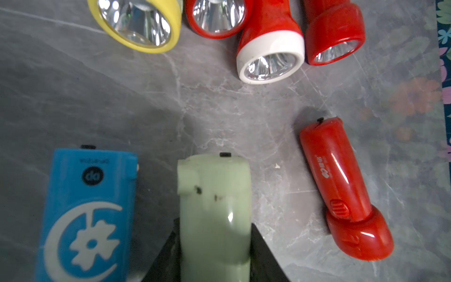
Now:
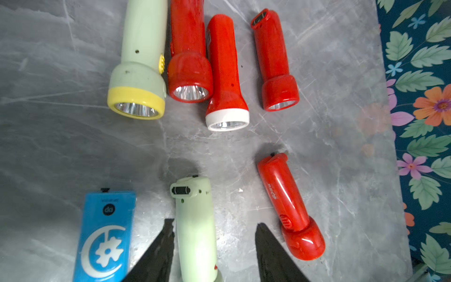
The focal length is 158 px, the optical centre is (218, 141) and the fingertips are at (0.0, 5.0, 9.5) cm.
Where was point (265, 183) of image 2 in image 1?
[311, 157]
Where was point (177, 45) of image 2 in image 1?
out of view
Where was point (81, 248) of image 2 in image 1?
[45, 238]
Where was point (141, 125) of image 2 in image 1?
[145, 63]
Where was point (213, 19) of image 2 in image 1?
out of view
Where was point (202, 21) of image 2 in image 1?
out of view
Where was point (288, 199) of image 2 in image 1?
[344, 179]
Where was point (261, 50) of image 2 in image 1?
out of view
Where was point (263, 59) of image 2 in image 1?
out of view
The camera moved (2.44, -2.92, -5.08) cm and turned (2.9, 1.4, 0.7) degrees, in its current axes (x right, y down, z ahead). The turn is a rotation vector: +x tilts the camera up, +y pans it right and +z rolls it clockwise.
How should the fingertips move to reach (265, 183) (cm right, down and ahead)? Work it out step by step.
Same point in image 1: (311, 157)
Lens distortion: small
Without the rotation = (311, 157) rotated by (-2.9, -1.4, -0.7) degrees = (307, 164)
Shift in x = 307 − 265 = 42 px
Pixels from centre = 307 − 218 = 89 px
Depth = (focal length × move right − pixels from centre × move ahead) / shift = (158 × 2.44 − 89 × (-5.08)) / 42 = (385.52 − (-452.12)) / 42 = 837.64 / 42 = 19.9 cm
Right of the camera ≈ 5.9 cm
Down from the camera ≈ 4.9 cm
Offset = (right, down, depth) − fingertips = (5.9, 4.9, 19.9) − (0.0, 5.0, 9.5) = (5.9, -0.1, 10.4) cm
Would closing now pinch that exact spot? no
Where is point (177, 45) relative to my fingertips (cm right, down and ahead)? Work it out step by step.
Same point in image 1: out of view, so can't triangulate
Depth ≈ 15.2 cm
Right of the camera ≈ -3.9 cm
Down from the camera ≈ -8.7 cm
Offset = (right, down, depth) − fingertips = (-3.9, -8.7, 15.2) − (0.0, 5.0, 9.5) = (-3.9, -13.7, 5.7) cm
Would closing now pinch that exact spot? no
